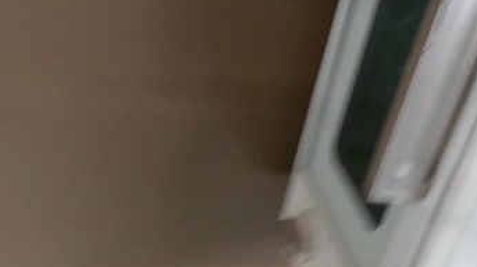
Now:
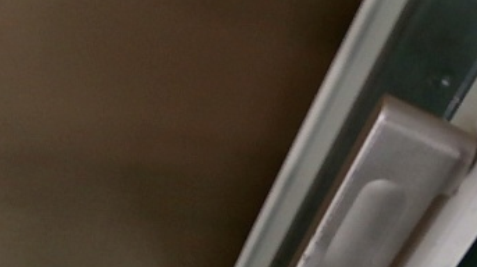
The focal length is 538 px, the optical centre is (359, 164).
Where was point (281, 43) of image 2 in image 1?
out of view
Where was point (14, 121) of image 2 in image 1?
[122, 7]
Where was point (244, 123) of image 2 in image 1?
out of view
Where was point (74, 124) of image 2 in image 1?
[166, 6]
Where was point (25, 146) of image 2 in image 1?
[132, 29]
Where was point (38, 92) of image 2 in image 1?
out of view
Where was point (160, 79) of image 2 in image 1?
out of view
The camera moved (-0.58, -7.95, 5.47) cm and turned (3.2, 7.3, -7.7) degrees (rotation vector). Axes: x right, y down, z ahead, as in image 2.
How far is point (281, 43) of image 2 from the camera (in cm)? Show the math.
Same point in image 1: out of view, so can't triangulate
Estimated depth ≈ 29.0 cm
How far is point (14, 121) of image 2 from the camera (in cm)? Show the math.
Same point in image 1: (122, 7)
Lens distortion: small
With the camera's turn undone = (122, 7) rotated by (-3.2, -7.3, 7.7) degrees = (63, -6)
Parallax in y = -6 − 121 = -127 px
Pixels from centre = -6 − 164 = -170 px
Depth = (focal length × move down − pixels from centre × move ahead) ÷ parallax = (538 × (-7.95) − (-170) × 5.47) ÷ (-127) = (-4277.1 − (-929.9)) ÷ (-127) = -3347.2 ÷ (-127) = 26.4 cm
